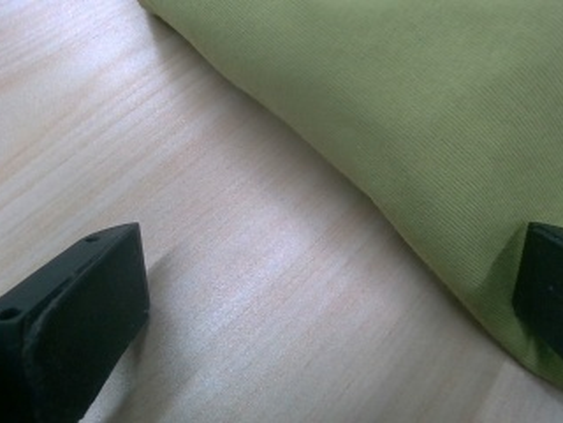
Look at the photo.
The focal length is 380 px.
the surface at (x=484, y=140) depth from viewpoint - 90 millimeters
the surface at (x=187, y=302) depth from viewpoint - 98 millimeters
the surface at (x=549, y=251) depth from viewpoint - 77 millimeters
